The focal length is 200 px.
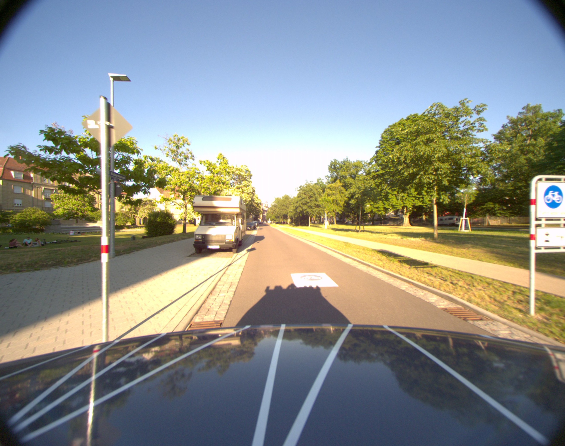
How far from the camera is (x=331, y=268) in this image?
25.5 ft

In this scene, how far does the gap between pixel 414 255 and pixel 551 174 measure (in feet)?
77.1

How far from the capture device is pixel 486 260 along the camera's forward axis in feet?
25.1

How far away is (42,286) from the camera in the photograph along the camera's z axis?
15.8 ft

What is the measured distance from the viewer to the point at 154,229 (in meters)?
19.5

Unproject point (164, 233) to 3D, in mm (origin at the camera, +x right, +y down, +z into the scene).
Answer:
(-12218, 830, 20275)

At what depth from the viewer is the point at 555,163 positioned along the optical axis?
2039 cm

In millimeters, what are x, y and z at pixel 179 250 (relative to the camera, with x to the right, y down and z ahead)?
(-5599, 1348, 10701)

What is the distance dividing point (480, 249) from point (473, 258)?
307 cm

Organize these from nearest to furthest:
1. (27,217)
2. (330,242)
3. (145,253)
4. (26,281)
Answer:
(26,281), (145,253), (330,242), (27,217)

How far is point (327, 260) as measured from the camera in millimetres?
9549

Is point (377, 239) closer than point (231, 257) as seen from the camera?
No

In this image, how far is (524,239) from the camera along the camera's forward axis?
642 inches

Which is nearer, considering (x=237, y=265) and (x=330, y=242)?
(x=237, y=265)

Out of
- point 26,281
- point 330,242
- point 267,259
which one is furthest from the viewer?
point 330,242

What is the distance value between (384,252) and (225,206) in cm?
865

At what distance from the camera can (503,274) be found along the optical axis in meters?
6.23

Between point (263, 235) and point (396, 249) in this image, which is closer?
point (396, 249)

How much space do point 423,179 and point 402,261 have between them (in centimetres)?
474

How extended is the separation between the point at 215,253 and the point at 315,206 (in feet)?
99.3

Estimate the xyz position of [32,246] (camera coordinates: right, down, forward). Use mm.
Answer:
(-22157, 1858, 17476)

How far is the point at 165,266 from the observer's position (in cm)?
712

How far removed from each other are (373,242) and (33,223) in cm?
5914
